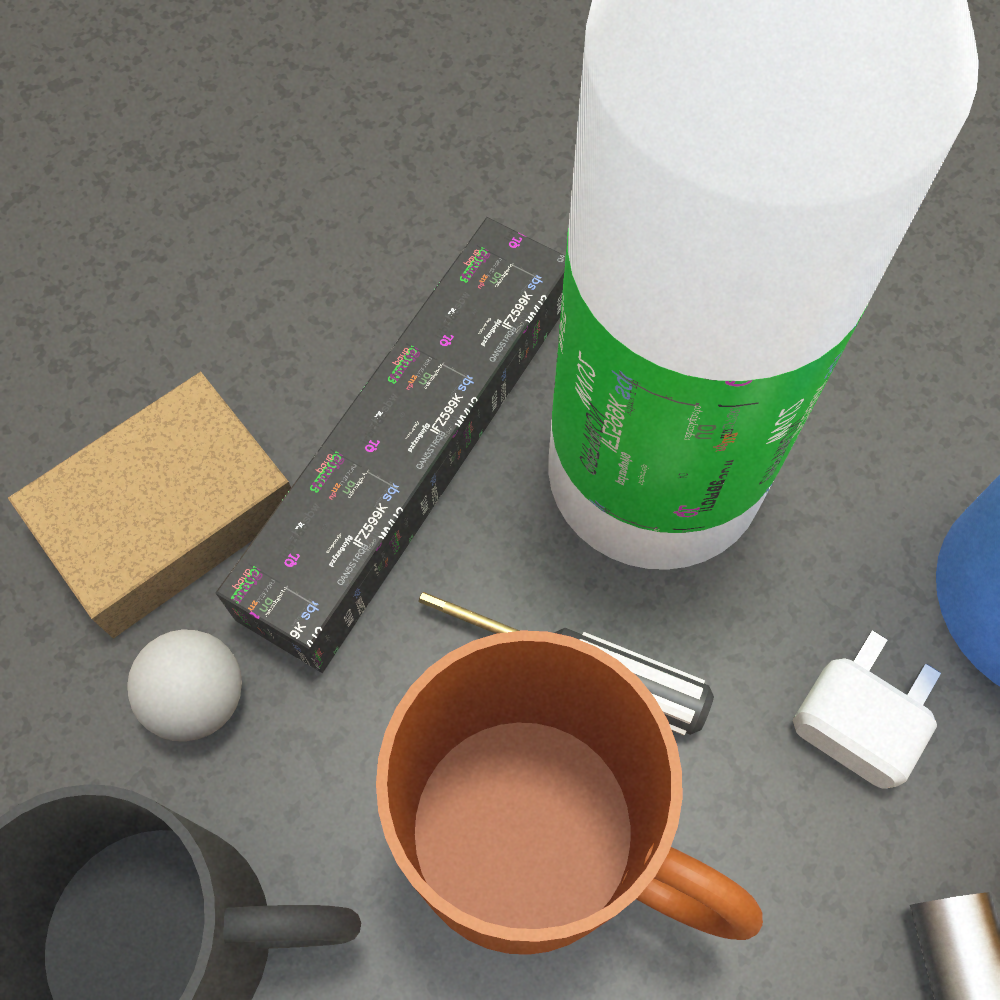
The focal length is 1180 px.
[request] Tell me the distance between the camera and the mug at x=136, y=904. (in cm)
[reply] 41.3 cm
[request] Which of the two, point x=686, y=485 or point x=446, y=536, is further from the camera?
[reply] Point x=446, y=536
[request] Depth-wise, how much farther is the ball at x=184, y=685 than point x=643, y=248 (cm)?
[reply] 12.4 cm
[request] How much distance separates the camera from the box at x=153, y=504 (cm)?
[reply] 44.5 cm
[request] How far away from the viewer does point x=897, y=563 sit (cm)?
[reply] 46.5 cm
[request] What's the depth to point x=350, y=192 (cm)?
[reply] 53.3 cm
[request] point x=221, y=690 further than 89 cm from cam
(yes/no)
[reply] No
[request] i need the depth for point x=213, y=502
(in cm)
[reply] 44.6 cm
